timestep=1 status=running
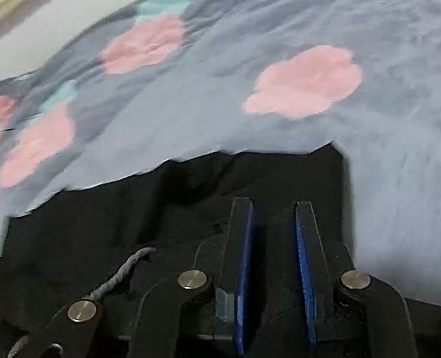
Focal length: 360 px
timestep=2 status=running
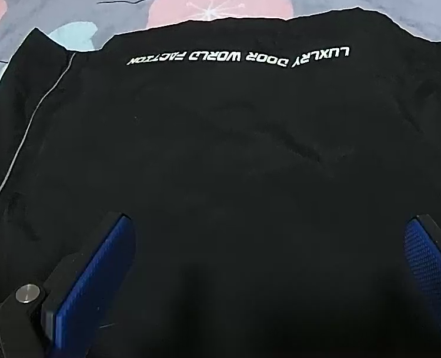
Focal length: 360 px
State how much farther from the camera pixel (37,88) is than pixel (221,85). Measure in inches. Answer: 4
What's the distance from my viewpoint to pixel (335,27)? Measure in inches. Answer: 10
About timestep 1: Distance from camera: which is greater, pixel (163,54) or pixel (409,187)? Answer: pixel (163,54)
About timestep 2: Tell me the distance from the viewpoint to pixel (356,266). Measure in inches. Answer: 7
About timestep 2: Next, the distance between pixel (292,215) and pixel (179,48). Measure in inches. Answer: 6
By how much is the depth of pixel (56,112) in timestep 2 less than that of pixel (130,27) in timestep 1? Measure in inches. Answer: 20
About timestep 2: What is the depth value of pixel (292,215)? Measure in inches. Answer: 8
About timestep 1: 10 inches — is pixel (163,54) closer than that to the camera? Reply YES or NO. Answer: NO
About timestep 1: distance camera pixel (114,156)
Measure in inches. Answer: 21
